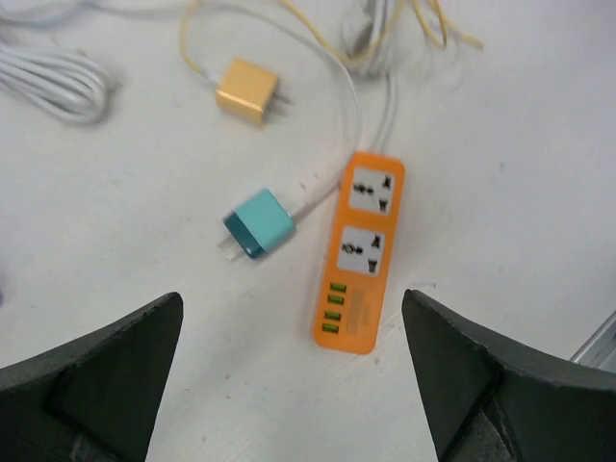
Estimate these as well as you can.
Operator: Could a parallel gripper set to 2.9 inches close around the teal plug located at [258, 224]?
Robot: Yes
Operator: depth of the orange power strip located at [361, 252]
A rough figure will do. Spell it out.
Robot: Eleven inches
